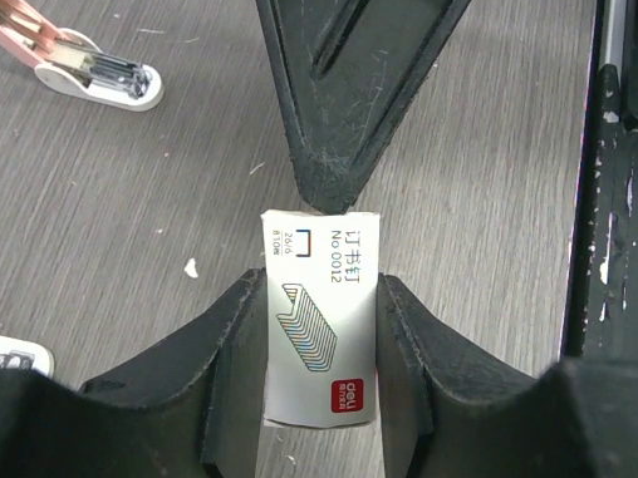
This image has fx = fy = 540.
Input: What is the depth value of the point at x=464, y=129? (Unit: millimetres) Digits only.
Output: 310
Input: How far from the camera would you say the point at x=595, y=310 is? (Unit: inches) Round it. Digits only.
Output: 11
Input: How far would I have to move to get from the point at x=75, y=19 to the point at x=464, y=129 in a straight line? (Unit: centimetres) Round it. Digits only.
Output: 24
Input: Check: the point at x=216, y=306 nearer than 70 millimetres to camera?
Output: no
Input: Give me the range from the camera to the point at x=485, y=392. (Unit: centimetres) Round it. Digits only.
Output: 7
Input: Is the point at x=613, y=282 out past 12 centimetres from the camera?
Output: yes
